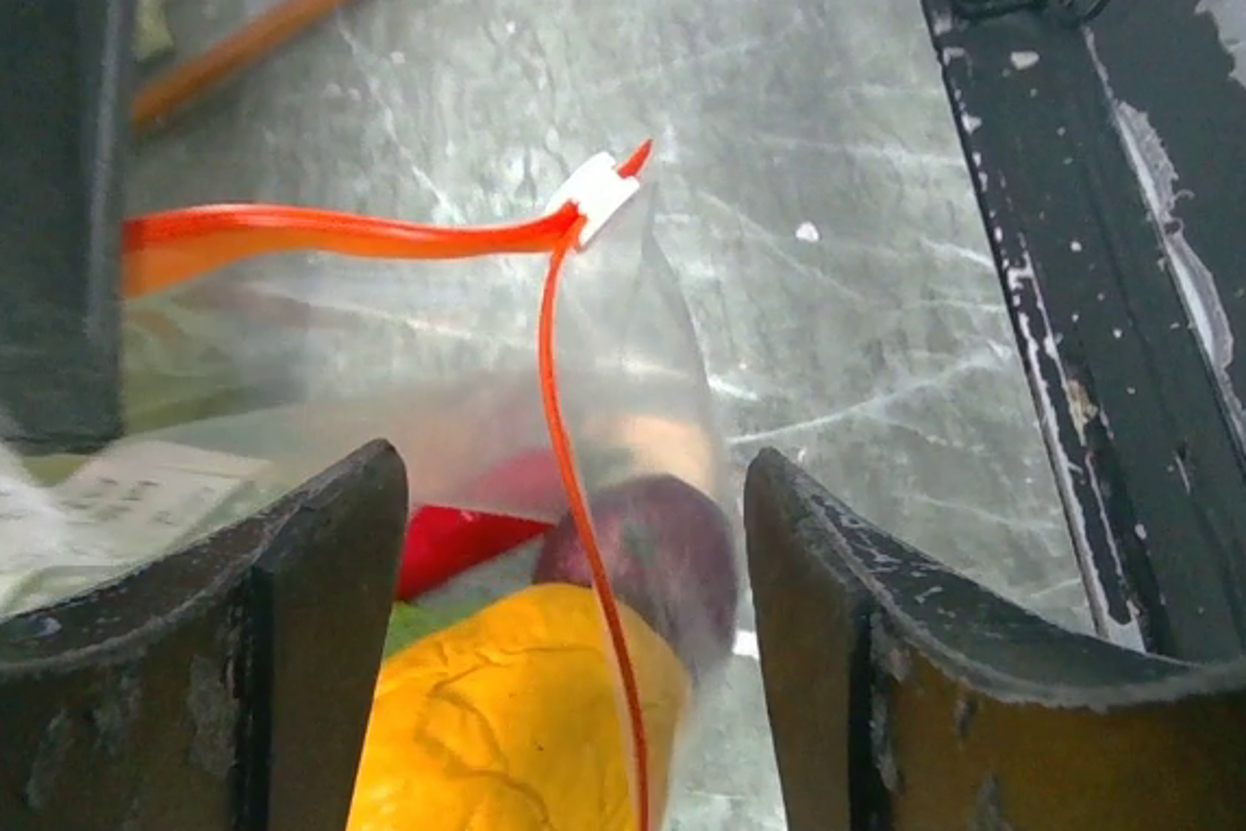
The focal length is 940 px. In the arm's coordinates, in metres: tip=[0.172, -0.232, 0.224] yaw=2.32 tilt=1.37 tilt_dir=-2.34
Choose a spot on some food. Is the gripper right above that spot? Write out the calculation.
Food: at (494, 786)
Going straight down, the gripper lands at: (756, 677)
Gap right in the image ≈ -0.024 m
Gap up in the image ≈ -0.045 m
Image right, in the arm's axes = (cos(yaw), sin(yaw)) = (cos(2.32), sin(2.32)) = (-0.681, 0.732)
Image up, in the arm's axes = (-sin(yaw), cos(yaw)) = (-0.732, -0.681)
Move = gap right * image right + gap up * image up = -0.024 * (-0.681, 0.732) + (-0.045) * (-0.732, -0.681) = (0.049, 0.013) m
New position = tip + move = (0.172, -0.232) + (0.049, 0.013) = (0.221, -0.219) m
Length of the move = sqrt(0.049^2 + 0.013^2) = 0.051 m
Lined up (within 0.02 m)? 0.051 >= 0.02, so no
